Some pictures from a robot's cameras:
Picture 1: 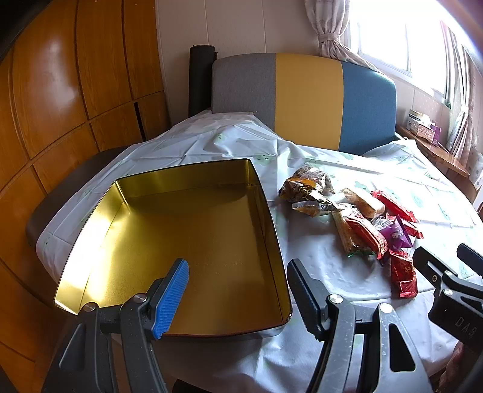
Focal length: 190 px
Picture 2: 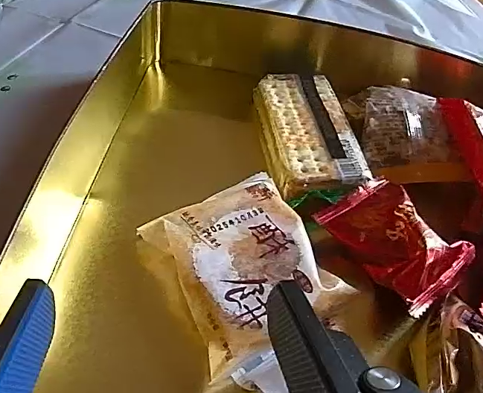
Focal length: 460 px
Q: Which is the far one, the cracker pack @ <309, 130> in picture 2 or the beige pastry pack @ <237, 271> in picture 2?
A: The cracker pack is the more distant one.
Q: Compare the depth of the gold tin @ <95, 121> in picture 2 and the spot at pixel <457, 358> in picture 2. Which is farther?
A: The gold tin @ <95, 121> in picture 2, by depth.
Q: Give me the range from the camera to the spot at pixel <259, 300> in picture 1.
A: Around 18.4 centimetres.
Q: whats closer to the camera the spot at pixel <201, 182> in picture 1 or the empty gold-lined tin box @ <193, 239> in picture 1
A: Pretty sure it's the empty gold-lined tin box @ <193, 239> in picture 1.
